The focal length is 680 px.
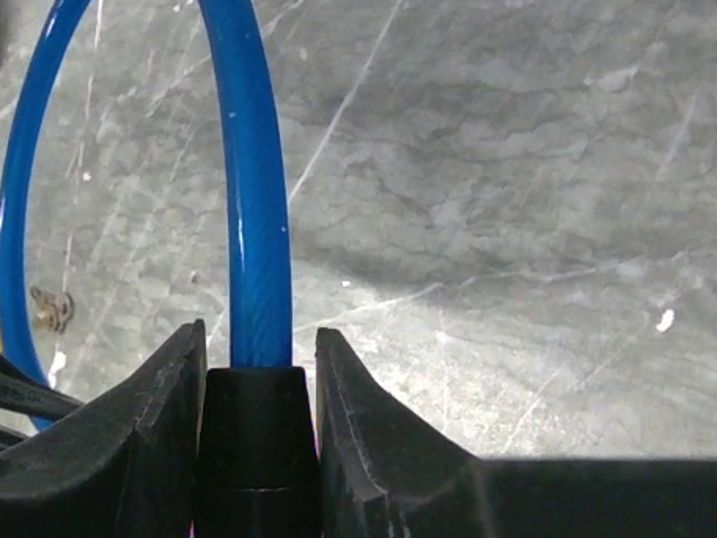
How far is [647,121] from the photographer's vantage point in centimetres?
24.0

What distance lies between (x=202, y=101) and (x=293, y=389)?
0.258m

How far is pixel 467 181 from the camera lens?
0.907 feet

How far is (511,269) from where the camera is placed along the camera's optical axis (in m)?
0.270

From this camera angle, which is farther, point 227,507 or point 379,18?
point 379,18

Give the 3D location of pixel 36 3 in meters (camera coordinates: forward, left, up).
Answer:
(0.429, 0.214, 0.177)

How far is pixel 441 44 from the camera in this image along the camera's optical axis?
0.913ft

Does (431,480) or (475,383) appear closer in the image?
(431,480)

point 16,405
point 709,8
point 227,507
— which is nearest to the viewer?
point 227,507

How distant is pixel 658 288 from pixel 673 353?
0.073ft

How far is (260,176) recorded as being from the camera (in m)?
0.139

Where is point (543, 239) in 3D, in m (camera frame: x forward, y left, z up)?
(0.262, -0.068, 0.011)

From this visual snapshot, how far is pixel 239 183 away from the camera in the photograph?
13.9 centimetres

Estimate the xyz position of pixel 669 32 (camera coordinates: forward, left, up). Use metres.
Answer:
(0.234, -0.102, 0.078)

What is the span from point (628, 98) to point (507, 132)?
1.71 inches

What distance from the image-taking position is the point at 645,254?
0.244 metres

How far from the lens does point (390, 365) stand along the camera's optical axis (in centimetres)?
30.1

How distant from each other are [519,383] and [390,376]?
0.187ft

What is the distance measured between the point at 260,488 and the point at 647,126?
0.188m

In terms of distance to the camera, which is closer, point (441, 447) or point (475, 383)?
point (441, 447)

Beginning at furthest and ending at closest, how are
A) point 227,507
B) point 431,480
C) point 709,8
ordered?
point 709,8
point 227,507
point 431,480

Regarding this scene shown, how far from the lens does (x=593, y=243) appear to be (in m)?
0.253

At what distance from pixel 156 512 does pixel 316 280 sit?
9.30 inches
